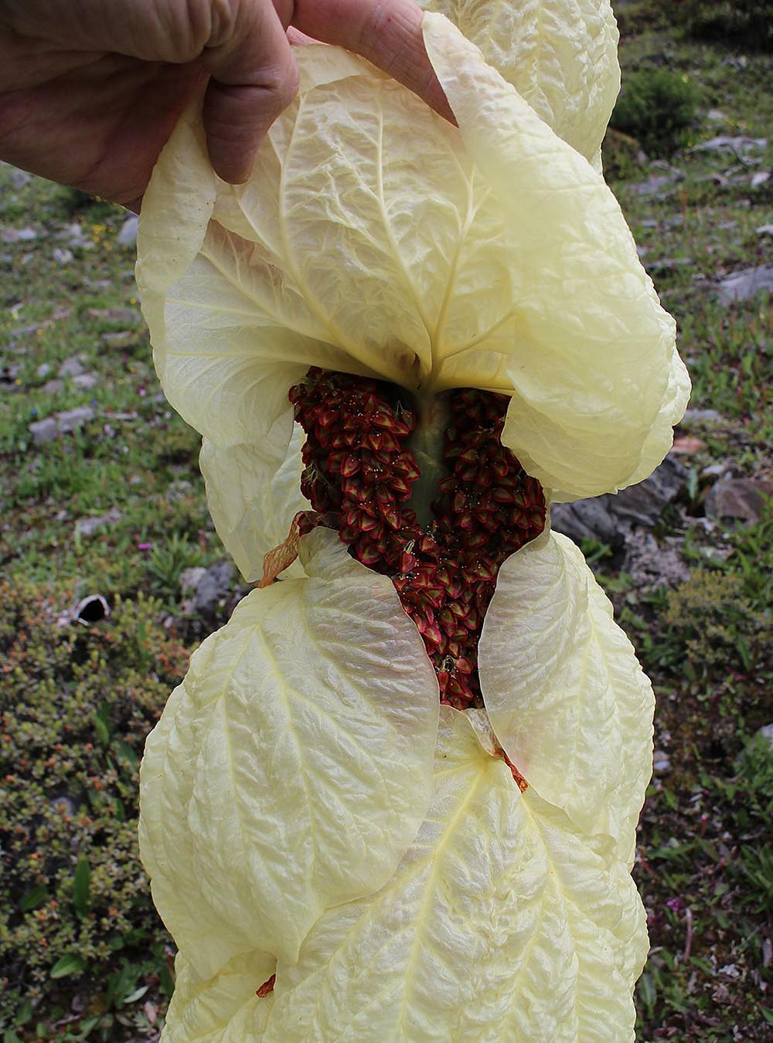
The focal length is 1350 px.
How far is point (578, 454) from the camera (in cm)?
38.8
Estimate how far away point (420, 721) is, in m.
0.391
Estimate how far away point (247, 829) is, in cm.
38.9
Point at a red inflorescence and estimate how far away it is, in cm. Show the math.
Location: (390, 527)
Edge pixels: (340, 373), (478, 702)
Apparent size = √((478 - 340)² + (702 - 373)²) = 357 px
Physical size ≈ 10.7 cm
Distance from the camera = focal length · physical size / apparent size = 1350 · 10.7 / 357 = 40.5 cm
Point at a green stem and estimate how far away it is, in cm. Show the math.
Location: (429, 453)
Edge pixels: (423, 528), (434, 395)
Apparent size = √((434 - 423)² + (528 - 395)²) = 133 px
Physical size ≈ 4.1 cm
Distance from the camera = focal length · physical size / apparent size = 1350 · 4.1 / 133 = 41.6 cm
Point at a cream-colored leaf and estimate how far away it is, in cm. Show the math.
Location: (427, 273)
Edge pixels: (147, 210), (673, 343)
Apparent size = √((673 - 147)² + (343 - 210)²) = 543 px
Physical size ≈ 15.2 cm
Distance from the camera = focal length · physical size / apparent size = 1350 · 15.2 / 543 = 37.8 cm
